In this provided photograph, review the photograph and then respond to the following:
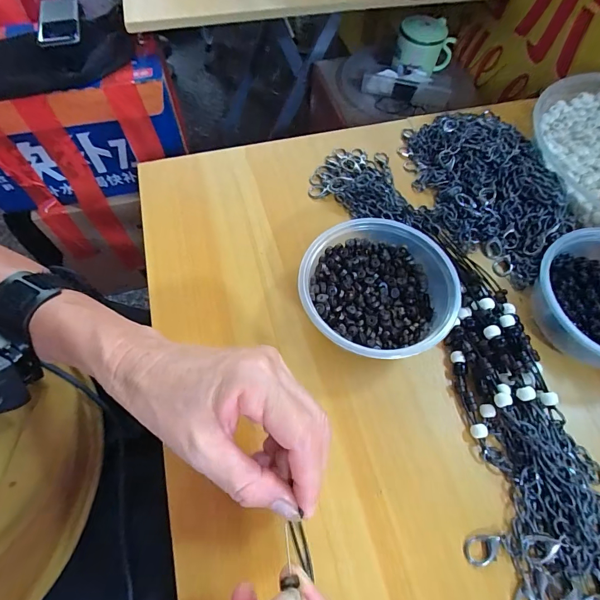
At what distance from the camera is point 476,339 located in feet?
0.888

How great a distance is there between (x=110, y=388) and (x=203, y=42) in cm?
137.1

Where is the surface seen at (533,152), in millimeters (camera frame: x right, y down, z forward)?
(220, -139, 343)

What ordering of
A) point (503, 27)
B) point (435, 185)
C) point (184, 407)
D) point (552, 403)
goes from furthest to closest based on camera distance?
point (503, 27) > point (435, 185) > point (552, 403) > point (184, 407)

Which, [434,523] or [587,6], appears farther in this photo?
[587,6]

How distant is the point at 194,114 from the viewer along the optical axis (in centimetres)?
124.5

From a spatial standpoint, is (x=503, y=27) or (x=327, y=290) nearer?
(x=327, y=290)

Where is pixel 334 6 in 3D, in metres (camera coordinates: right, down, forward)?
(0.050, -0.424, 0.527)

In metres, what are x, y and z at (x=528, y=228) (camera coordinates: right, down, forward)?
(0.200, -0.063, 0.318)

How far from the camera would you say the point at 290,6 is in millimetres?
523

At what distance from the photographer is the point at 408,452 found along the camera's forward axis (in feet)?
0.819

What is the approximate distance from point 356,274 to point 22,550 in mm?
324

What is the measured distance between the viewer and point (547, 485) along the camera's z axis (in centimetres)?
23.2

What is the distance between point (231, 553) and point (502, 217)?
337 millimetres

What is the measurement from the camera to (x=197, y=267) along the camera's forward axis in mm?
317

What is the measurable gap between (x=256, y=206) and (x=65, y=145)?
0.407 metres

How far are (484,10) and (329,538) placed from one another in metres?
0.785

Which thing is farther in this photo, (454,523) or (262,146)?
(262,146)

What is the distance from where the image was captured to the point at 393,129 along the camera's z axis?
1.332 feet

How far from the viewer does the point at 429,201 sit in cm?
35.8

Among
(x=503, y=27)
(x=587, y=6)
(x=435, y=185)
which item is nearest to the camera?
(x=435, y=185)

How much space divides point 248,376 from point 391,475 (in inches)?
5.17

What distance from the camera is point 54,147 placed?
55.6 centimetres
